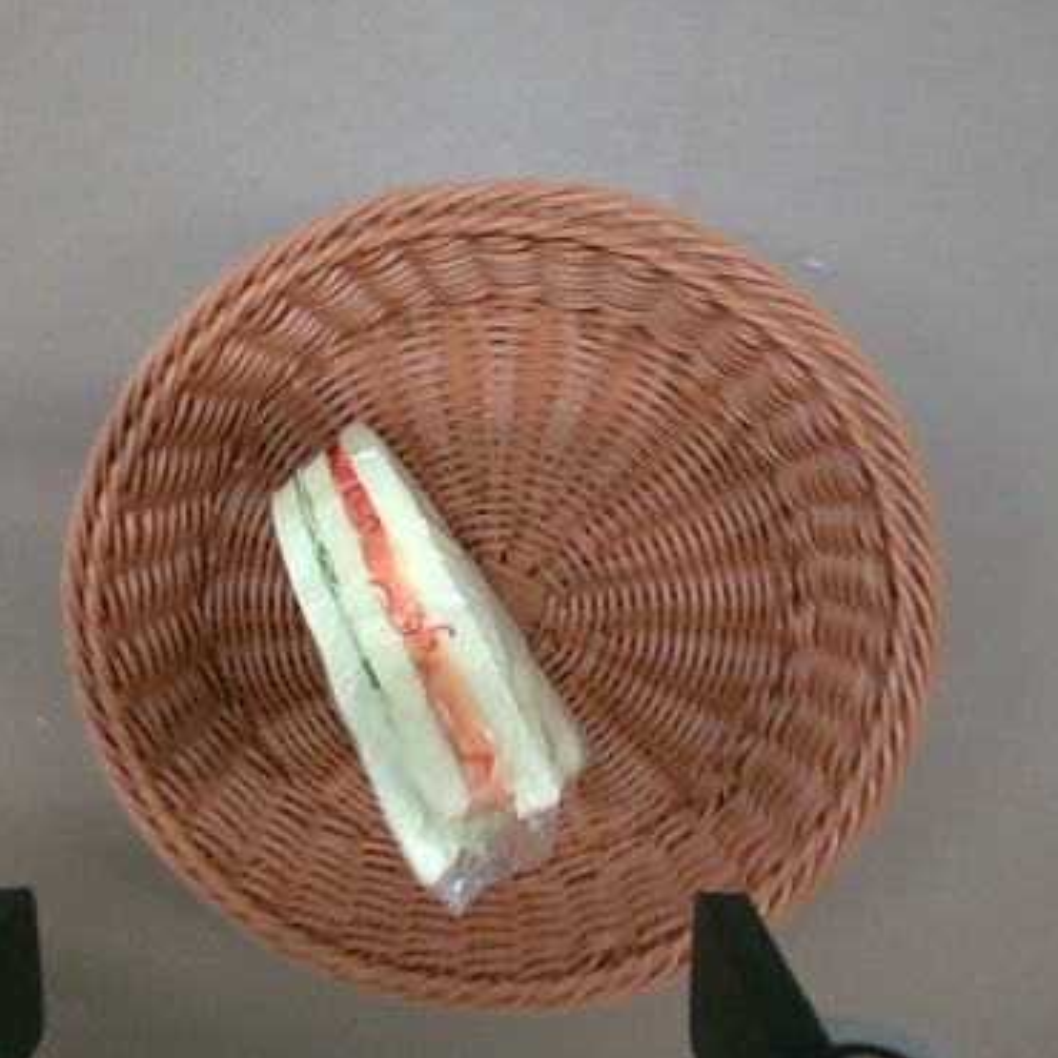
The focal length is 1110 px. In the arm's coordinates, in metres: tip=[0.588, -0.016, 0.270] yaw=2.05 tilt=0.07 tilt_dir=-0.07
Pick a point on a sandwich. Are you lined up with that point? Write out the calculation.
Sandwich: pixel (421, 667)
Where the gripper would land: (435, 588)
Gap right in the image ≈ -0.004 m
Gap up in the image ≈ -0.021 m
Image right, in the arm's axes = (cos(yaw), sin(yaw)) = (cos(2.05), sin(2.05)) = (-0.461, 0.887)
Image up, in the arm's axes = (-sin(yaw), cos(yaw)) = (-0.887, -0.461)
Move = gap right × image right + gap up × image up = -0.004 × (-0.461, 0.887) + (-0.021) × (-0.887, -0.461) = (0.020, 0.006) m
Goal = tip + move = (0.588, -0.016) + (0.020, 0.006) = (0.608, -0.010) m
Length of the move = √(0.020² + 0.006²) = 0.021 m
Lined up (within 0.02 m)? 0.021 ≥ 0.02, so no
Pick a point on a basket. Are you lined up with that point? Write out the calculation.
Basket: pixel (764, 424)
Where the gripper would land: (435, 588)
Gap right in the image ≈ 0.112 m
Gap up in the image ≈ 0.042 m
Image right, in the arm's axes = (cos(yaw), sin(yaw)) = (cos(2.05), sin(2.05)) = (-0.461, 0.887)
Image up, in the arm's axes = (-sin(yaw), cos(yaw)) = (-0.887, -0.461)
Move = gap right × image right + gap up × image up = 0.112 × (-0.461, 0.887) + 0.042 × (-0.887, -0.461) = (-0.089, 0.080) m
Goal = tip + move = (0.588, -0.016) + (-0.089, 0.080) = (0.499, 0.064) m
Length of the move = √((-0.089)² + 0.080²) = 0.120 m
Lined up (within 0.02 m)? 0.120 ≥ 0.02, so no
